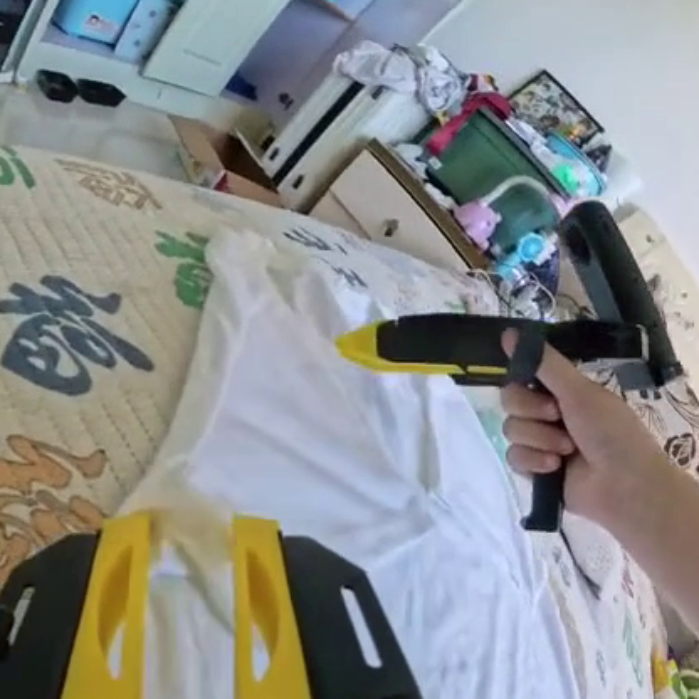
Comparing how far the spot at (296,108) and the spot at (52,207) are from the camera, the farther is the spot at (296,108).
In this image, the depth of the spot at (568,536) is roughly 72.3 centimetres.
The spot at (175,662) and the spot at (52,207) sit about 31.6 centimetres from each other.
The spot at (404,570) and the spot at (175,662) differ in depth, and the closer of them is the spot at (175,662).
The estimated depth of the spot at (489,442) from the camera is 63.5 centimetres.
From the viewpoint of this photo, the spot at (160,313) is 29.8 centimetres away.
